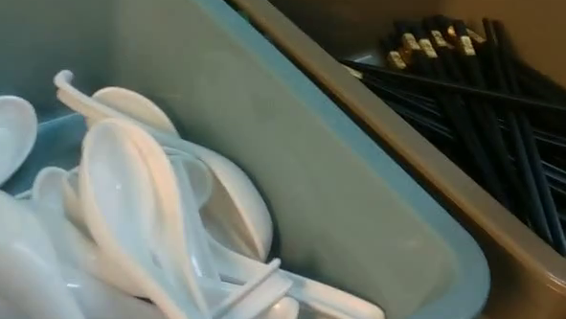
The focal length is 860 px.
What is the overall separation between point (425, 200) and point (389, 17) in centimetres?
25.7

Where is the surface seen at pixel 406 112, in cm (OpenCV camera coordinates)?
(7.5, -2.8, 51.9)

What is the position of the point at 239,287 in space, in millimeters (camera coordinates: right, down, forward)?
(-18, 54, 369)

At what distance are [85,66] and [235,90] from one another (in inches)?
4.22

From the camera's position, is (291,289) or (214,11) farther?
(214,11)

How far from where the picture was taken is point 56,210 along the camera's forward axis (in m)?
0.384

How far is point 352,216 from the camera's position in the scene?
38.8cm

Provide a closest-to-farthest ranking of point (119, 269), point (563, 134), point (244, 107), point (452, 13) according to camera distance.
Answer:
point (119, 269), point (244, 107), point (563, 134), point (452, 13)

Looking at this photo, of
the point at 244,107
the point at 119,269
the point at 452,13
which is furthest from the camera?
the point at 452,13

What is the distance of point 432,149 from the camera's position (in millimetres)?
385

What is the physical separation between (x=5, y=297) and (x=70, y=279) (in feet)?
0.084

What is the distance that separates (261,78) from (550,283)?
0.550 feet

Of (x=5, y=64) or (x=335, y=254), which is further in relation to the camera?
(x=5, y=64)

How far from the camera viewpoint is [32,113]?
470 mm

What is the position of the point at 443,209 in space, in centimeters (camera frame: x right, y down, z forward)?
(6.7, 2.1, 36.0)

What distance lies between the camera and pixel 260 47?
0.428 meters

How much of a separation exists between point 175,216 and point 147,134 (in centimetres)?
4.4

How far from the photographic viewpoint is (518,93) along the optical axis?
21.01 inches

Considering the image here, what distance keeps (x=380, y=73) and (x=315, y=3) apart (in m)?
0.061

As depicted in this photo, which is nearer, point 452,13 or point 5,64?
point 5,64

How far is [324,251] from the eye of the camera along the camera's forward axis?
410 millimetres

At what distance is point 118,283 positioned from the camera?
0.360 m

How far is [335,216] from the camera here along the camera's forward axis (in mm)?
398
